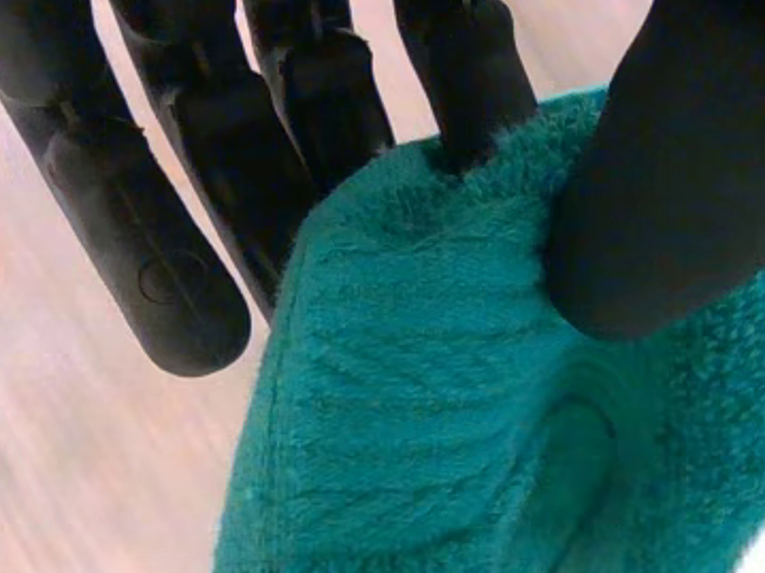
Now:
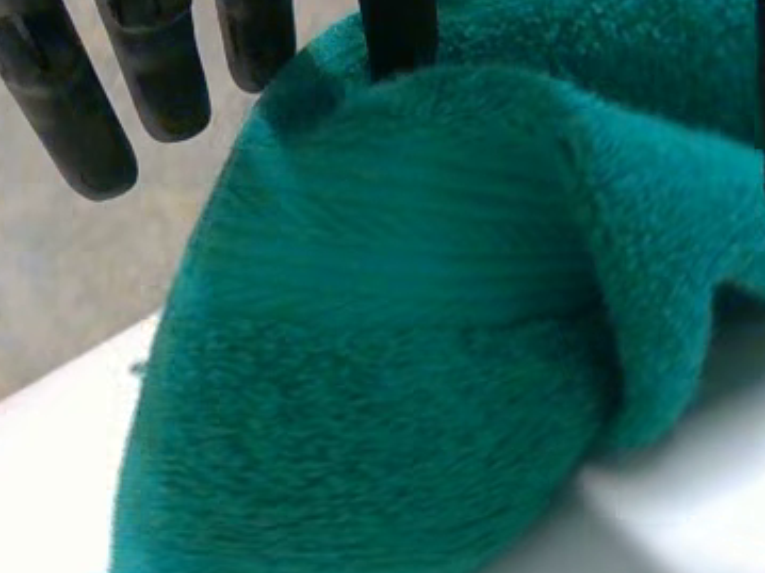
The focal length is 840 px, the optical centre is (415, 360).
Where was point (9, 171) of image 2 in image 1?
out of view
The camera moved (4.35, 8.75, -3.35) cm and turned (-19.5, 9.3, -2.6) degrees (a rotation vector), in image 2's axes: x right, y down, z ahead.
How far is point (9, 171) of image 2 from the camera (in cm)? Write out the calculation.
Same point in image 1: out of view, so can't triangulate
Depth ≈ 59.7 cm
